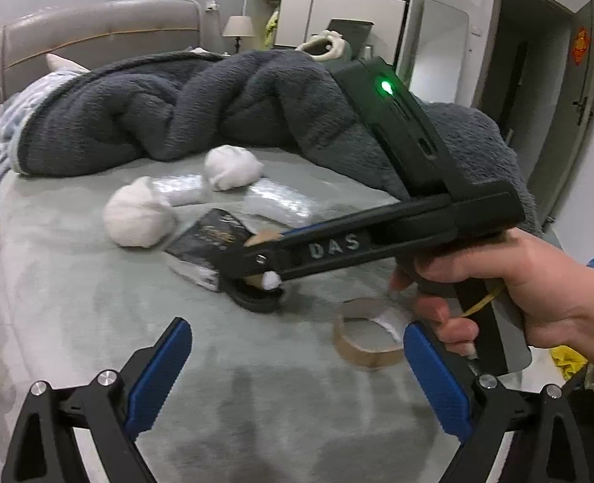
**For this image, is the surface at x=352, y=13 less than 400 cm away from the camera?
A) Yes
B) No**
A) Yes

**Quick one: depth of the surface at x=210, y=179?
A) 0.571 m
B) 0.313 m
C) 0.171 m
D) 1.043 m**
B) 0.313 m

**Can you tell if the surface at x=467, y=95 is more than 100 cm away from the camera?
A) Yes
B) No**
A) Yes

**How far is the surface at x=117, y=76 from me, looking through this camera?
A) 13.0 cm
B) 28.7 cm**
B) 28.7 cm

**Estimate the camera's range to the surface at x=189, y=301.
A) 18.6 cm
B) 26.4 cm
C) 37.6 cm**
A) 18.6 cm

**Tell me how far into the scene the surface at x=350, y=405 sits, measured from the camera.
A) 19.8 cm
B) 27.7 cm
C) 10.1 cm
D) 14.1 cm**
D) 14.1 cm

